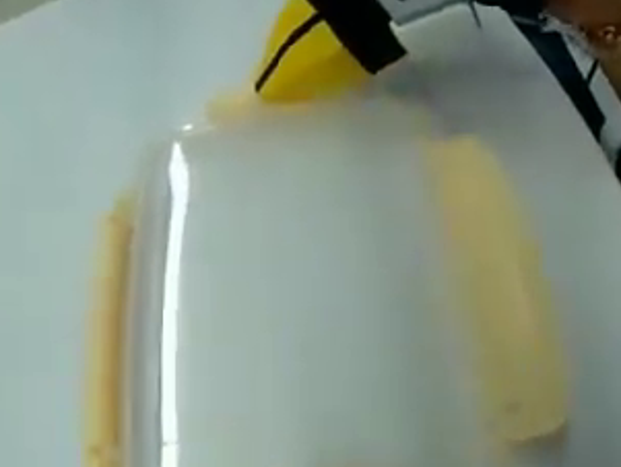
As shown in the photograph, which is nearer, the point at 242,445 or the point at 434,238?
the point at 242,445

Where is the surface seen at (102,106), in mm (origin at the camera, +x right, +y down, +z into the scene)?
(-124, -79, 234)

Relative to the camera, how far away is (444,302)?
157 mm

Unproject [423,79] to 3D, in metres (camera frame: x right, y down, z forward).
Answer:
(0.061, -0.084, 0.221)

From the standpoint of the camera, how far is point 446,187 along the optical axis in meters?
0.184

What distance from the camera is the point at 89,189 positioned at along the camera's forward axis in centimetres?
20.0

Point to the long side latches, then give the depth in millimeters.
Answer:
[506,298], 156 millimeters

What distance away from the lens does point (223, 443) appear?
13.6 centimetres

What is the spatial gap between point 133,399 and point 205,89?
0.165 m

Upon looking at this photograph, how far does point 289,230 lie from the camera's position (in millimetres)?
178

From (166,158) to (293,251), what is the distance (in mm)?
85

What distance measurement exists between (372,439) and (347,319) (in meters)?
0.044

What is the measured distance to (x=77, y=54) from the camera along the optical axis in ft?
0.894

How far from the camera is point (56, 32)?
0.301 m

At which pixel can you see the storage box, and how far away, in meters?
(300, 321), 0.158 meters

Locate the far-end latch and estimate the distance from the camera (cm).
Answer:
(238,104), 22.0 cm

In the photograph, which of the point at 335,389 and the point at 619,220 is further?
the point at 619,220

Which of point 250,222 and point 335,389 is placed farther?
point 250,222

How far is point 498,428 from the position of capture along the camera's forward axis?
0.131 metres

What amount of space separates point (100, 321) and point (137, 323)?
0.016m
